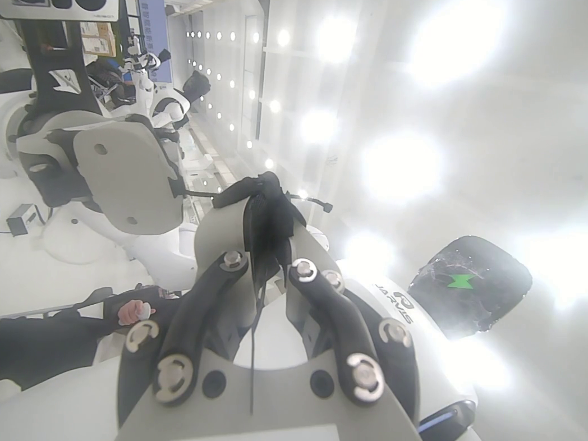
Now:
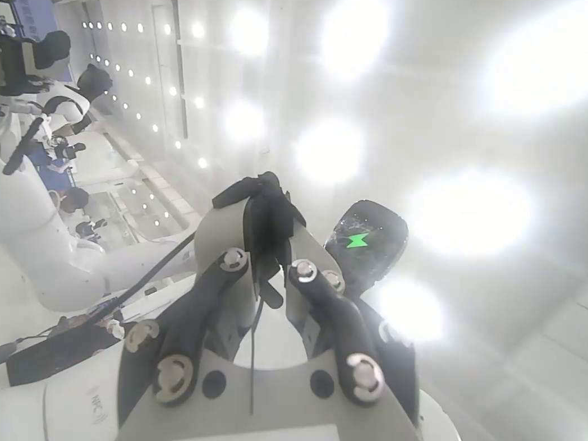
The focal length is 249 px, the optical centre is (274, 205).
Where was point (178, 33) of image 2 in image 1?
[265, 41]
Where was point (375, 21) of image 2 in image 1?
[482, 27]
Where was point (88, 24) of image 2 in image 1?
[191, 34]
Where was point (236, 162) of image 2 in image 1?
[302, 166]
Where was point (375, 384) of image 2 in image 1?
on the gripper
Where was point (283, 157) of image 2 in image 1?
[350, 166]
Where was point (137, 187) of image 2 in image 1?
[208, 179]
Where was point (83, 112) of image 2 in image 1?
[184, 112]
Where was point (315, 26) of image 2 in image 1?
[407, 33]
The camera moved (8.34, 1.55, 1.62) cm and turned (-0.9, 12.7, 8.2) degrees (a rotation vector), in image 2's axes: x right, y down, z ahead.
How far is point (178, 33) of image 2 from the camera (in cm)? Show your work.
Match in image 1: (265, 41)
Lens distortion: small
With the camera's turn undone = (265, 41) rotated by (0.9, -12.7, -8.2) degrees = (183, 35)
Disparity in x = 183 - 178 = 5 px, too small to triangulate
Depth ≈ 538.5 cm
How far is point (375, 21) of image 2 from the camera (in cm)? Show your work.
Match in image 1: (482, 27)
Lens distortion: small
With the camera's turn undone = (482, 27) rotated by (0.9, -12.7, -8.2) degrees = (381, 24)
Disparity in x = 381 - 375 = 6 px, too small to triangulate
Depth ≈ 335.5 cm
